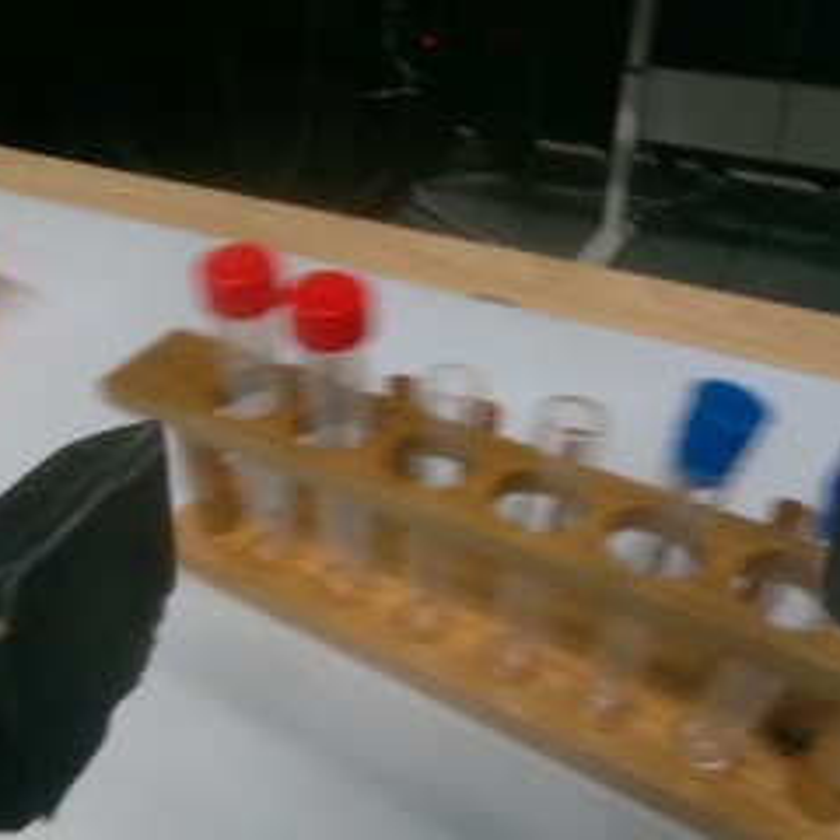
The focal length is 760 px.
Query: Quick check: width of the red cap located at (327,302)? Use cm.
Result: 1.6
